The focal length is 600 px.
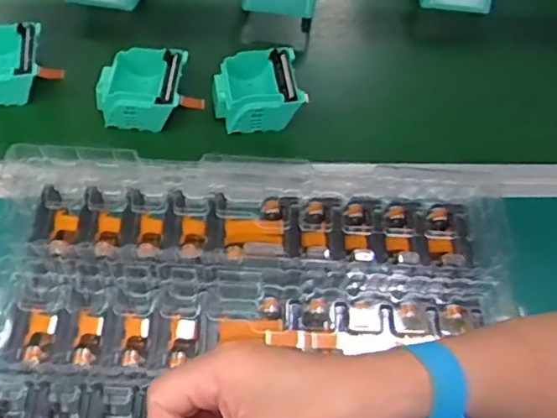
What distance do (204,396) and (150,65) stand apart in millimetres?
393

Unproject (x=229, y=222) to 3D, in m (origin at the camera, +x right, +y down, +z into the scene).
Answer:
(-0.039, 0.011, 0.472)

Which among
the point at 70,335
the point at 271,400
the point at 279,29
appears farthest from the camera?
the point at 279,29

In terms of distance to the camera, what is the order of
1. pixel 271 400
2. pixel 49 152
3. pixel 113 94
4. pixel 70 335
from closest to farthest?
1. pixel 271 400
2. pixel 70 335
3. pixel 49 152
4. pixel 113 94

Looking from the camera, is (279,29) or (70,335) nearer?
(70,335)

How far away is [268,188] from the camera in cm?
48.4

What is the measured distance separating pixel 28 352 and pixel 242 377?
0.196m

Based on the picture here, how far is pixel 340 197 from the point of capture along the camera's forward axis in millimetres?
489

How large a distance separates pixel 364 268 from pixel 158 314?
15.5cm

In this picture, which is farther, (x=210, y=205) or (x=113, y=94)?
(x=113, y=94)

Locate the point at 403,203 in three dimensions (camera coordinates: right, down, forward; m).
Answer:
(0.102, -0.004, 0.490)

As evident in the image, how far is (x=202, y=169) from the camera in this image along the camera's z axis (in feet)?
1.572

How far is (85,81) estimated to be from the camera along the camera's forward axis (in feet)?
1.975

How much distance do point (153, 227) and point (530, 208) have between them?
0.337m

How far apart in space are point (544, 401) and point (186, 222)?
27.7 cm

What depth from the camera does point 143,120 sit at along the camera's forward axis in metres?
0.568

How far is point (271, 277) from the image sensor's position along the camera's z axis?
0.440 meters

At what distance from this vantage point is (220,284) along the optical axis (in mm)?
434

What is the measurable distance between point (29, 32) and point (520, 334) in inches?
20.59

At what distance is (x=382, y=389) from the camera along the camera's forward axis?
0.291 metres

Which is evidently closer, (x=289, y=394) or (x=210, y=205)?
(x=289, y=394)

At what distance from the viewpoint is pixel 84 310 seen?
1.402 feet

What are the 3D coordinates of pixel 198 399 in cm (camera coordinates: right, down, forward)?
(-3.9, 9.2, 28.7)
